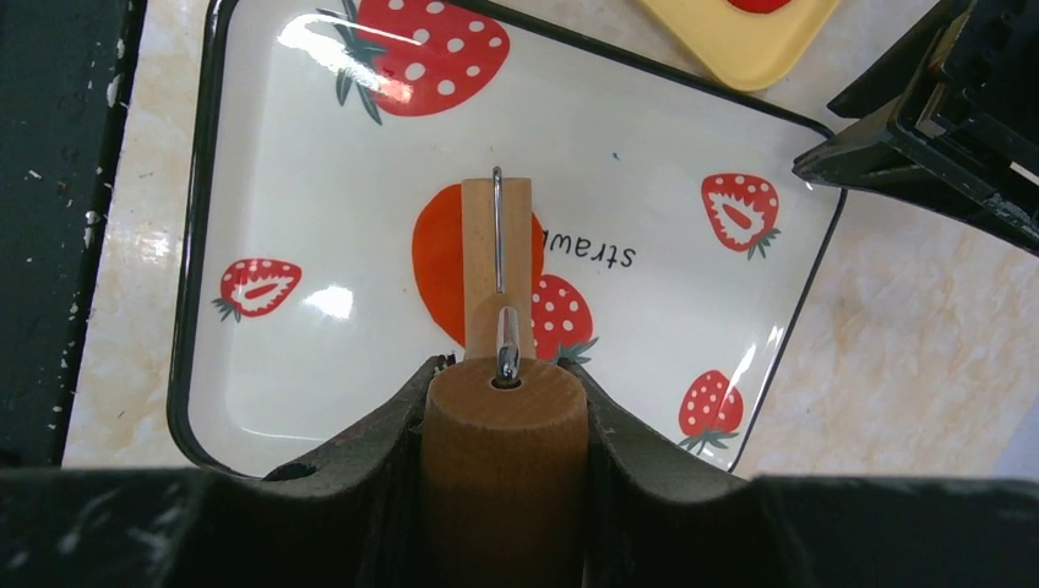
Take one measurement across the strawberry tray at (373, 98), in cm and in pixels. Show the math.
Actual size ≈ 38.0 cm
Edge pixels: (185, 237), (827, 237)
Size in pixels = 827 - 185 = 642 px
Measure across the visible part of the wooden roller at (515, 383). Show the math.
Actual size ≈ 2.8 cm
Edge pixels: (431, 383), (578, 383)
Size in pixels = 578 - 431 = 147 px
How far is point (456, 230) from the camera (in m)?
0.285
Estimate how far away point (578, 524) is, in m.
0.096
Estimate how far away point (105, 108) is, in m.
0.230
